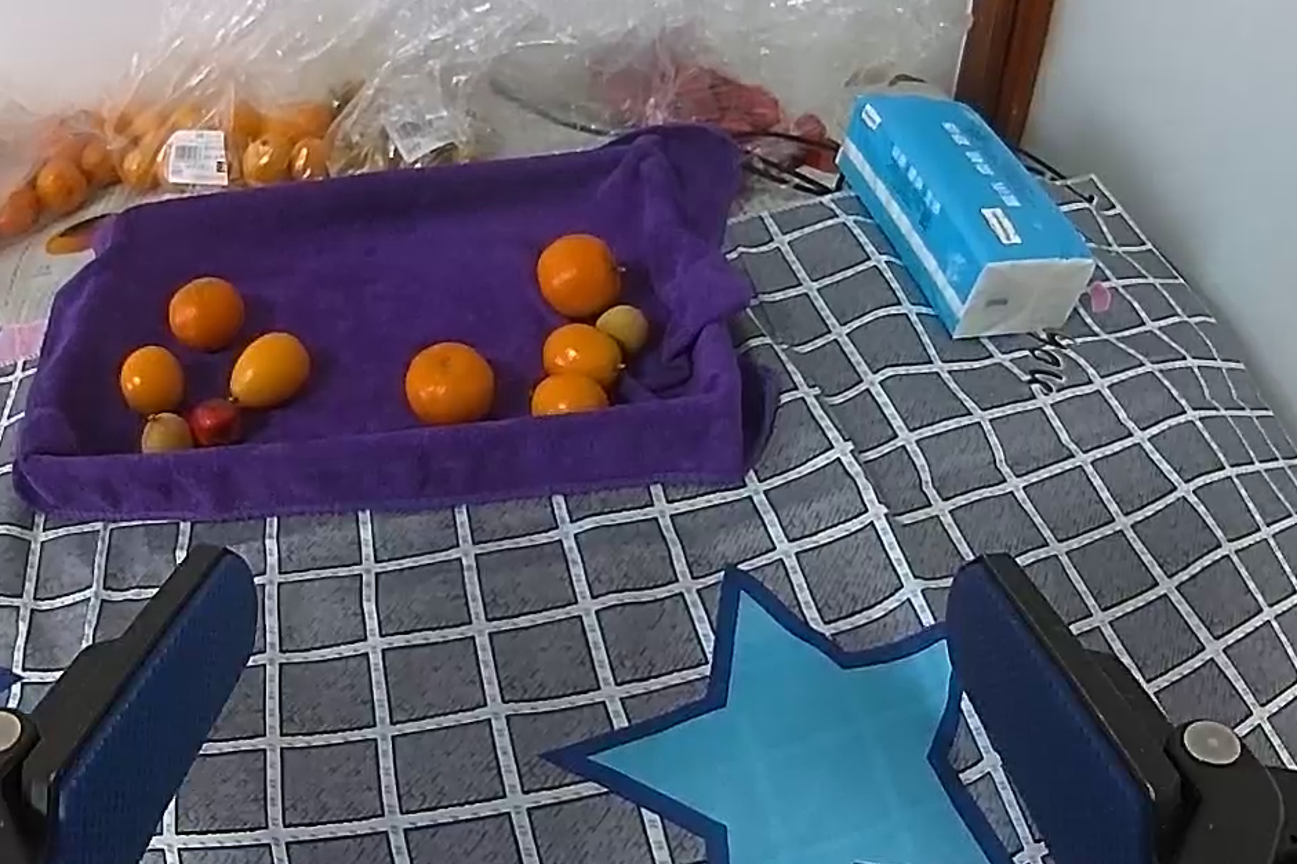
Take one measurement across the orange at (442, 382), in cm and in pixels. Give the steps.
True size ~ 4.0 cm
Edge pixels: (404, 385), (492, 380)
Apparent size = sqrt((492 - 404)**2 + (385 - 380)**2) = 88 px
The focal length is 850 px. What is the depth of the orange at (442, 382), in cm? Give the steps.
Distance = focal length * true size / apparent size = 850 * 4.0 / 88 = 38.6 cm
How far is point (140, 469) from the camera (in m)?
0.324
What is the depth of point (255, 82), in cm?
52.1
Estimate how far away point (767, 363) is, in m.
0.402
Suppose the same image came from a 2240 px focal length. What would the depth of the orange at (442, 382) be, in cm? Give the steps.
Distance = focal length * true size / apparent size = 2240 * 4.0 / 88 = 101.8 cm
